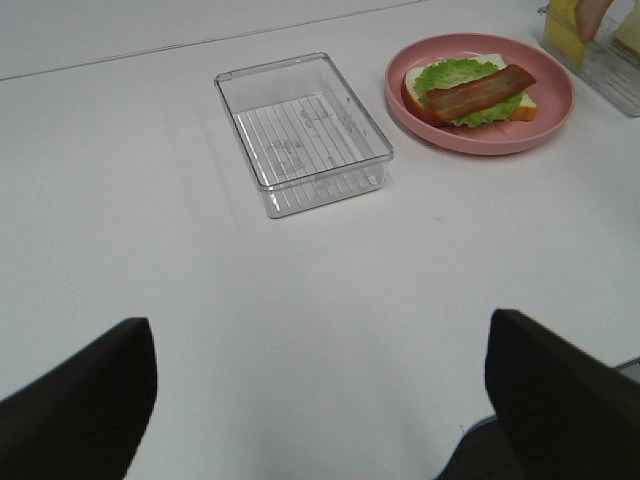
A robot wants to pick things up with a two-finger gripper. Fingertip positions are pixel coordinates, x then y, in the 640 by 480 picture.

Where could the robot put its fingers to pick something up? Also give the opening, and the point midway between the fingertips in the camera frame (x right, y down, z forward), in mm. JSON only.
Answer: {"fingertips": [[230, 155], [253, 150]], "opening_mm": 24, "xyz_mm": [-79, -68, 513]}

